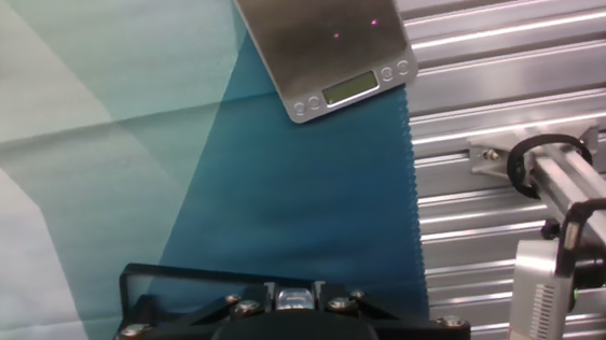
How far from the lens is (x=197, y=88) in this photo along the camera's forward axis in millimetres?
384

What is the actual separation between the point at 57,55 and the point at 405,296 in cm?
37.1

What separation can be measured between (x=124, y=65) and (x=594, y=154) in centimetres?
38.3

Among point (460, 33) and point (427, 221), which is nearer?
point (460, 33)

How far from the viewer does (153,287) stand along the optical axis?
481 millimetres

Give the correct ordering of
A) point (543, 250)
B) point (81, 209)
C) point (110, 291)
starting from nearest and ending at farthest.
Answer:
point (543, 250) < point (81, 209) < point (110, 291)

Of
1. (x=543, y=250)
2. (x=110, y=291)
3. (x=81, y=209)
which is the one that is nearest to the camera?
(x=543, y=250)

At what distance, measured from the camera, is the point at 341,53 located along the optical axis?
353mm

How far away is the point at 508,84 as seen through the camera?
37.6cm

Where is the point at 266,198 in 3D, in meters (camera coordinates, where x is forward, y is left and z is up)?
(0.429, 0.032, -0.025)

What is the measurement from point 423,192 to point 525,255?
0.189 meters

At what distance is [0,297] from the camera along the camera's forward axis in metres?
0.495

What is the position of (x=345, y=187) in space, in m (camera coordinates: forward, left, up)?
(0.421, -0.037, -0.015)

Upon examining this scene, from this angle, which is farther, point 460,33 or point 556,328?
point 460,33

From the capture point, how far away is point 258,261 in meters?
0.463

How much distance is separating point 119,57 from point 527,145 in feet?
1.036

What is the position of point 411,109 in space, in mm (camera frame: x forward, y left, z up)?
(388, -87, 49)

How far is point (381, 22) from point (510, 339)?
0.216 m

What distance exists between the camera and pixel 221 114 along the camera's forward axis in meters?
0.393

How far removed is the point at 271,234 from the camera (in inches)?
17.59

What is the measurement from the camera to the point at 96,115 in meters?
0.398

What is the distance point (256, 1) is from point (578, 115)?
0.872 feet
